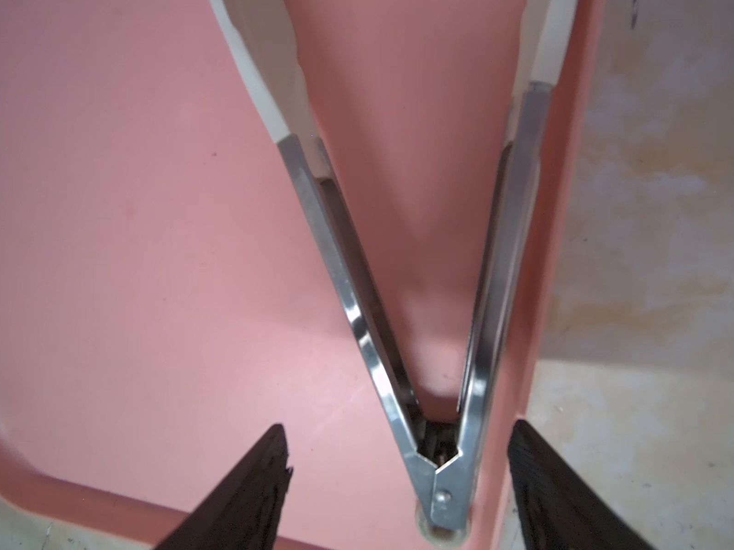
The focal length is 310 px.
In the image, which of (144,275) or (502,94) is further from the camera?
(144,275)

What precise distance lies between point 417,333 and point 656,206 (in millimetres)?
89

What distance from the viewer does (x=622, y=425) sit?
0.108 meters

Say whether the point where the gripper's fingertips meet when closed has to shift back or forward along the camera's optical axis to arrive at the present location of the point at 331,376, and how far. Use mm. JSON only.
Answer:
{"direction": "forward", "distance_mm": 36}

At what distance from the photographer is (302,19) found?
10.2 cm

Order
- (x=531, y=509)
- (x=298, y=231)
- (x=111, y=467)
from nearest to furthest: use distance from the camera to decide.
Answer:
(x=531, y=509), (x=298, y=231), (x=111, y=467)

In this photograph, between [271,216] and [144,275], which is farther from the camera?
[144,275]

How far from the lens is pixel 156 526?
17.3 cm

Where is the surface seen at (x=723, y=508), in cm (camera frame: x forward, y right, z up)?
(10.6, 13.5, -8.3)

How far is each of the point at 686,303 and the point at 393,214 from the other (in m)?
0.103

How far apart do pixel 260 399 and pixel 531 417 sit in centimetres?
11.4

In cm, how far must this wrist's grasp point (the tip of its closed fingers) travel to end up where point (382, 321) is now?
3.6

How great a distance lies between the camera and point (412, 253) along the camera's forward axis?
11.1 cm

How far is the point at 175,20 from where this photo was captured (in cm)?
11.2

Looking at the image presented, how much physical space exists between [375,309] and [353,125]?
0.059 metres

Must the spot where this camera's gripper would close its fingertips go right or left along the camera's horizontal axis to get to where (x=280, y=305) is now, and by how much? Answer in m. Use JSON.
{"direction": "left", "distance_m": 0.043}

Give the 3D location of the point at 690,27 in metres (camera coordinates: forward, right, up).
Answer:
(0.078, 0.093, 0.067)

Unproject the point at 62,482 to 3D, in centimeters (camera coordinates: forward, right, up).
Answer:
(19.0, -16.7, -10.7)

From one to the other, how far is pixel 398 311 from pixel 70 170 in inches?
5.71

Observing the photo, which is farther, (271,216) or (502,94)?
(271,216)

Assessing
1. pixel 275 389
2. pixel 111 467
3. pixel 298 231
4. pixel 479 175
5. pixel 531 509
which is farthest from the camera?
pixel 111 467

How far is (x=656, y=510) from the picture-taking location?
11.2 centimetres

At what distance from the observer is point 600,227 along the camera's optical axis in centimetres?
9.6

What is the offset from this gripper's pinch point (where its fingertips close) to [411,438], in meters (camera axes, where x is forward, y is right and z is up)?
(0.012, 0.008, -0.004)

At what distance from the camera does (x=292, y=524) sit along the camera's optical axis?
6.18 inches

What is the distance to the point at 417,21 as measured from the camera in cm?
9.3

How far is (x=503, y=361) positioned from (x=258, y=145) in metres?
0.116
